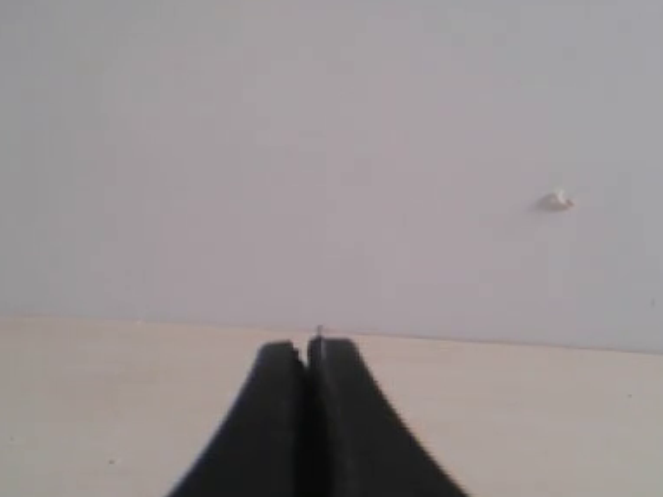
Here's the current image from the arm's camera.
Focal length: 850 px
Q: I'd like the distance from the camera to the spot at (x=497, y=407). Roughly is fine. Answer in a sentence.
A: The camera sees the spot at (x=497, y=407) at a depth of 63 centimeters.
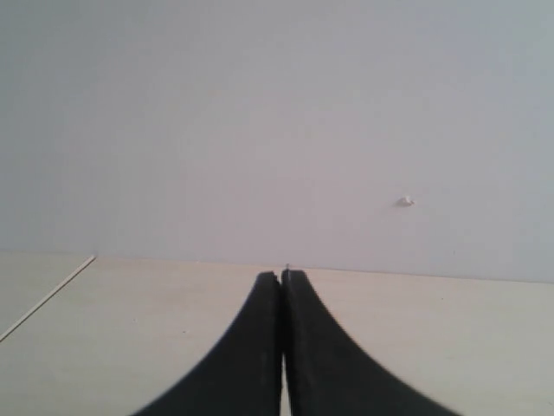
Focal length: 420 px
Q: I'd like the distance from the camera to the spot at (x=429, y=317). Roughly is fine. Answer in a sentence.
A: The camera sees the spot at (x=429, y=317) at a depth of 59 centimeters.
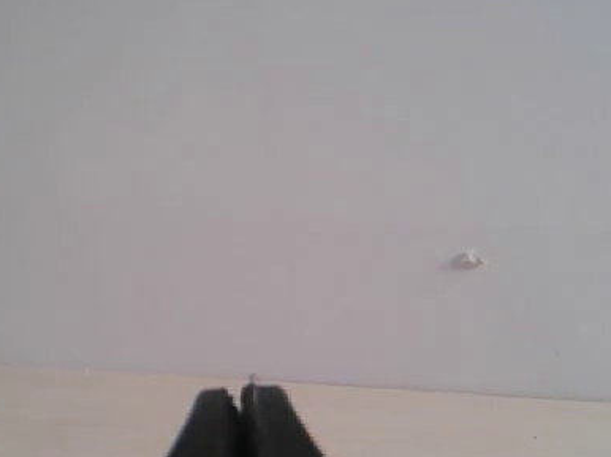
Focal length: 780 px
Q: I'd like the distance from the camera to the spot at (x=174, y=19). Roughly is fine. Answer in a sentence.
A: The camera sees the spot at (x=174, y=19) at a depth of 61 centimeters.
